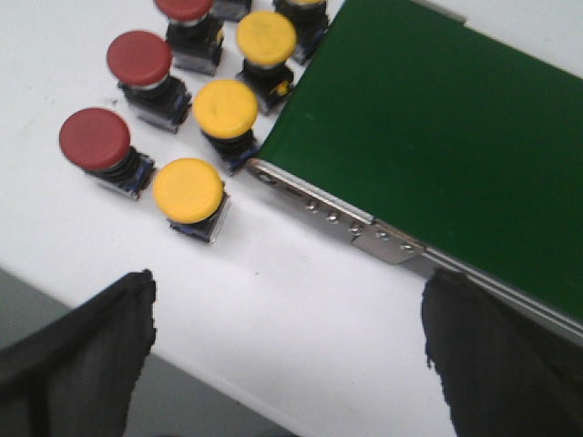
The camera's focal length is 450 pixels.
Which side of the yellow button at (189, 184), right or left as the camera sees it, would you poke so that it slides farther from the red button at (94, 137)?
Left

From the camera's view, which side of the yellow button at (189, 184) should you push, right or left, to slide it away from the red button at (94, 137)?
Left

